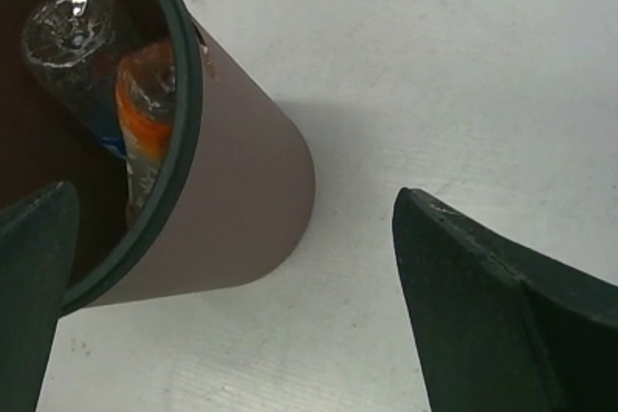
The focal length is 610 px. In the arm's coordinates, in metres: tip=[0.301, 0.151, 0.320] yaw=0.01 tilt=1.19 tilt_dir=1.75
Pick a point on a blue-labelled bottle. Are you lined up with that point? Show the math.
Blue-labelled bottle: pixel (70, 39)
Going straight down, the gripper lands at: (416, 266)
Gap right in the image: about -0.148 m
Gap up in the image: about 0.113 m
Image right, in the arm's axes = (cos(yaw), sin(yaw)) = (cos(0.01), sin(0.01)) = (1.000, 0.010)
Image up, in the arm's axes = (-sin(yaw), cos(yaw)) = (-0.010, 1.000)
Move = gap right * image right + gap up * image up = -0.148 * (1.000, 0.010) + 0.113 * (-0.010, 1.000) = (-0.149, 0.112) m
Goal = tip + move = (0.301, 0.151) + (-0.149, 0.112) = (0.152, 0.263) m
Distance to move = sqrt((-0.149)^2 + 0.112^2) = 0.186 m
Lined up (within 0.02 m)? 0.186 >= 0.02, so no
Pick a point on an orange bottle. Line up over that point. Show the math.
Orange bottle: pixel (147, 99)
Going straight down, the gripper lands at: (416, 266)
Gap right in the image: about -0.101 m
Gap up in the image: about 0.075 m
Image right, in the arm's axes = (cos(yaw), sin(yaw)) = (cos(0.01), sin(0.01)) = (1.000, 0.010)
Image up, in the arm's axes = (-sin(yaw), cos(yaw)) = (-0.010, 1.000)
Move = gap right * image right + gap up * image up = -0.101 * (1.000, 0.010) + 0.075 * (-0.010, 1.000) = (-0.102, 0.074) m
Goal = tip + move = (0.301, 0.151) + (-0.102, 0.074) = (0.199, 0.225) m
Distance to move = sqrt((-0.102)^2 + 0.074^2) = 0.126 m
Lined up before moving (within 0.02 m)? 0.126 >= 0.02, so no
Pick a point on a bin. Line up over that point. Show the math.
Bin: pixel (233, 171)
Going straight down, the gripper lands at: (416, 266)
Gap right in the image: about -0.066 m
Gap up in the image: about 0.040 m
Image right, in the arm's axes = (cos(yaw), sin(yaw)) = (cos(0.01), sin(0.01)) = (1.000, 0.010)
Image up, in the arm's axes = (-sin(yaw), cos(yaw)) = (-0.010, 1.000)
Move = gap right * image right + gap up * image up = -0.066 * (1.000, 0.010) + 0.040 * (-0.010, 1.000) = (-0.066, 0.039) m
Goal = tip + move = (0.301, 0.151) + (-0.066, 0.039) = (0.235, 0.190) m
Distance to move = sqrt((-0.066)^2 + 0.039^2) = 0.077 m
Lined up before moving (within 0.02 m)? 0.077 >= 0.02, so no
